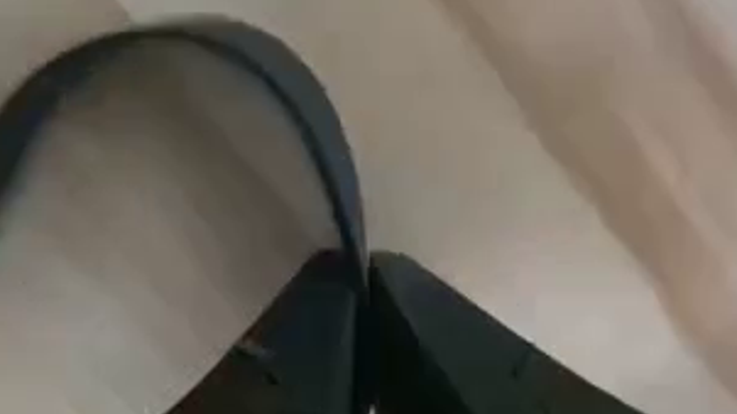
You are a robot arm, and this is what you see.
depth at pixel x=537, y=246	0.11 m
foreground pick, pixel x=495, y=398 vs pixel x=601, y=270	Pixel x=495, y=398
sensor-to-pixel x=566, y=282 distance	0.11 m
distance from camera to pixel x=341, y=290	0.09 m
